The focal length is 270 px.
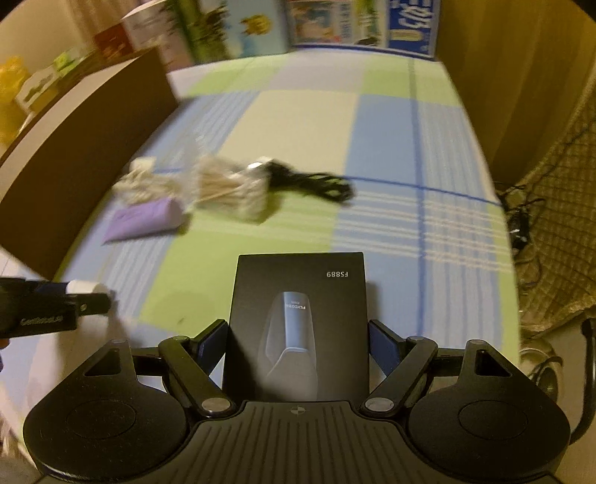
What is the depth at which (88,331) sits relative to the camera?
8.11 inches

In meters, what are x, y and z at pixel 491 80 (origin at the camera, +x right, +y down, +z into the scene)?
(0.457, -0.418, 0.437)

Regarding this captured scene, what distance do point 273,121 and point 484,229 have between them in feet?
0.870

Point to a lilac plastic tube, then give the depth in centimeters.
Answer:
(143, 219), 23.5 centimeters

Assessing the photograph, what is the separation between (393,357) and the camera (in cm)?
10.1

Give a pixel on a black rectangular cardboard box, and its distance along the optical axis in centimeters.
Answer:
(298, 320), 12.6 centimeters

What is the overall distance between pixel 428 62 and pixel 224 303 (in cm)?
52.5

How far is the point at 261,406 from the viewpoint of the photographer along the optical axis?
0.057 m

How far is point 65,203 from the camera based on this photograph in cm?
24.0

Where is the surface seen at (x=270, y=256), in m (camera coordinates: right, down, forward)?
(-0.014, -0.001, 0.146)

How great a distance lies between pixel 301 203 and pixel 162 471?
23.2 centimetres

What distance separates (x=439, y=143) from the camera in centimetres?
27.0

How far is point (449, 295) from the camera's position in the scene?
0.624ft

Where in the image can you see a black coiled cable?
[316,184]

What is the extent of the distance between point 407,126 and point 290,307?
0.275m

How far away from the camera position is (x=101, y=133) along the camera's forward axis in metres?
0.261

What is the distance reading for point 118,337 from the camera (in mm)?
201

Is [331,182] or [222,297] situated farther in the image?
[331,182]

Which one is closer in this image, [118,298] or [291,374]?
[291,374]
